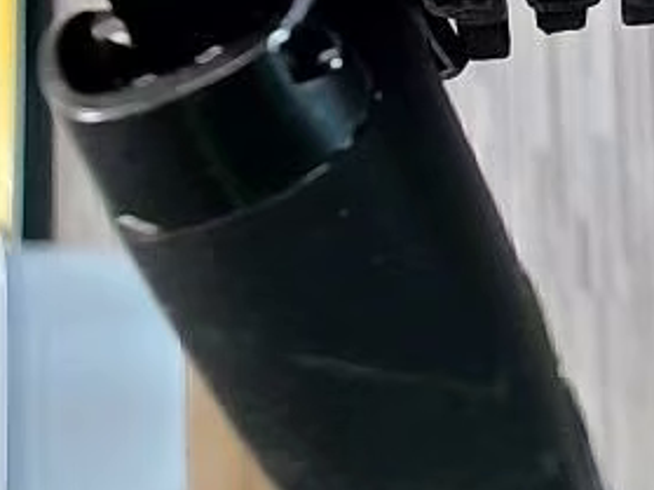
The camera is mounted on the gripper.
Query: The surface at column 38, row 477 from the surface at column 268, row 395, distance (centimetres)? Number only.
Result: 120
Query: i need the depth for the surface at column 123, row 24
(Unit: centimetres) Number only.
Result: 7
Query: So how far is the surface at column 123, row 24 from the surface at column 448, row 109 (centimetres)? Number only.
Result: 3
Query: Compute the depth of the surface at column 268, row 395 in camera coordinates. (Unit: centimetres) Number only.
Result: 8
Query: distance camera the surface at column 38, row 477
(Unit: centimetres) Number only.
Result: 117
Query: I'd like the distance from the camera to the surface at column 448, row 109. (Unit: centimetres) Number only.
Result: 7
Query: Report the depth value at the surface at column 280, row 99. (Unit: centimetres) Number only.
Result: 6
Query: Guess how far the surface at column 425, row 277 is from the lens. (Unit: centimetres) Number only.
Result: 7
